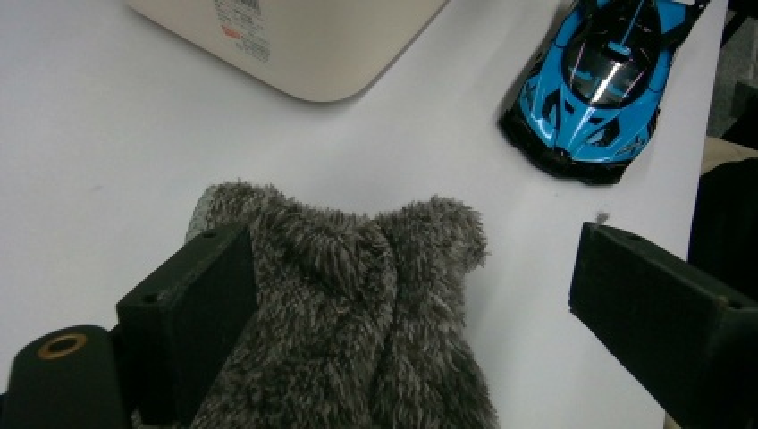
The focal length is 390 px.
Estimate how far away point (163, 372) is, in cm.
6.2
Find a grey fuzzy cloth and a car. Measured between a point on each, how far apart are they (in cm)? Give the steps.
Grey fuzzy cloth: at (351, 358), depth ~ 11.4 cm
Car: at (580, 118), depth ~ 19.0 cm
Gap across the image ~ 13.9 cm
Depth gap = 19.0 - 11.4 = 7.6 cm
Total distance = sqrt(gap across the image**2 + depth gap**2) = sqrt(13.9**2 + 7.6**2) = 15.8 cm
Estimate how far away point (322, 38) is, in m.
0.158
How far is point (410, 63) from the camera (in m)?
0.227
